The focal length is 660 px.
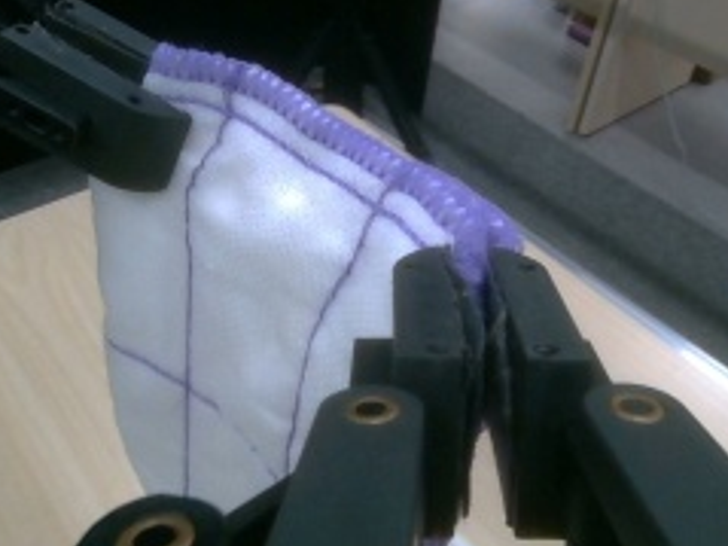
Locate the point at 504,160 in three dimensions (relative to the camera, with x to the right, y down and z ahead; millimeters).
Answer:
(373, -299, 1730)

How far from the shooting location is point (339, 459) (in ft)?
0.205

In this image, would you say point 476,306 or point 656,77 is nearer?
point 476,306

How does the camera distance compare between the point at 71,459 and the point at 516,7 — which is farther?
the point at 516,7

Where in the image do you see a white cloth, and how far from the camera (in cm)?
(245,303), 16.0 cm

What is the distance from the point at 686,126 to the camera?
6.136 feet

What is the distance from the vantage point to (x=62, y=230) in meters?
0.559

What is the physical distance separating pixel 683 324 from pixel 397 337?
4.730 ft

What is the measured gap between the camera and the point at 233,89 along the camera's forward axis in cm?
15.0

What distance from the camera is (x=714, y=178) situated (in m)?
1.703

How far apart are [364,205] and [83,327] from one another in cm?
42.4

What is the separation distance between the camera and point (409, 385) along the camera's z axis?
0.076 m

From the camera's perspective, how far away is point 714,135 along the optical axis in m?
1.843

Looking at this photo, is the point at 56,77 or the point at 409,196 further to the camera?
the point at 56,77

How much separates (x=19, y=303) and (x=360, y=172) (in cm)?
45.8

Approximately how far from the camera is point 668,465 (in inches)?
2.33

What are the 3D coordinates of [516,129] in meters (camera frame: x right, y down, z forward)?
(0.429, -0.402, 1.828)

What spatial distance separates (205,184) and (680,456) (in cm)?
12.4
